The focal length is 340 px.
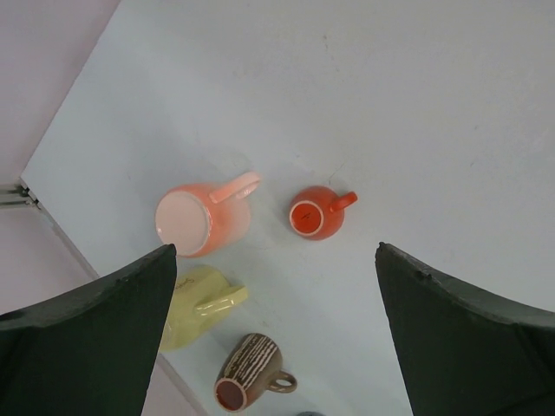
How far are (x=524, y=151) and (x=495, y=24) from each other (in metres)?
0.13

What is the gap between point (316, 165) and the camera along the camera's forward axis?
40.5 cm

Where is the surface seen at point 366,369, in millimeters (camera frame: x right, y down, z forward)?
(105, 194, 411)

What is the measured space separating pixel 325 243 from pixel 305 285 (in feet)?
0.20

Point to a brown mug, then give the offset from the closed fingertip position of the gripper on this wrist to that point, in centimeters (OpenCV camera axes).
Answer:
[251, 373], offset (-3.2, 17.0, 24.0)

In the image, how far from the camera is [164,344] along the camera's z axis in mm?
368

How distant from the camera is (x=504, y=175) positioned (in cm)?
34.2

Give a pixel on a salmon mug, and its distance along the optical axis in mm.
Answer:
(203, 221), 364 mm

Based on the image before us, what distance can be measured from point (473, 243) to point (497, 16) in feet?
0.75

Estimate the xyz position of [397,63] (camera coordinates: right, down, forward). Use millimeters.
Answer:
(126, -159, 364)

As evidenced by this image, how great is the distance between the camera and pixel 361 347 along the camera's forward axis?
1.347ft

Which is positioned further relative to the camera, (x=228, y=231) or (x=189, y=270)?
(x=189, y=270)

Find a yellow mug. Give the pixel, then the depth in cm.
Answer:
[196,303], 39.1 cm

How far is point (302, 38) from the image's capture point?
395mm

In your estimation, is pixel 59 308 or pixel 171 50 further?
pixel 171 50

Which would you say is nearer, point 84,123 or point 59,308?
point 59,308

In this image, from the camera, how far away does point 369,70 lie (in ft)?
1.23

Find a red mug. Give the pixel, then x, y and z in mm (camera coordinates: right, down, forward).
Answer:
[316, 212], at (38, 2, 357)

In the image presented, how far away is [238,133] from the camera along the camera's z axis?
17.10 inches

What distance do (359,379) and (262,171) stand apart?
11.23 inches

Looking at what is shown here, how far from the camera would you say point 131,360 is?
104 mm
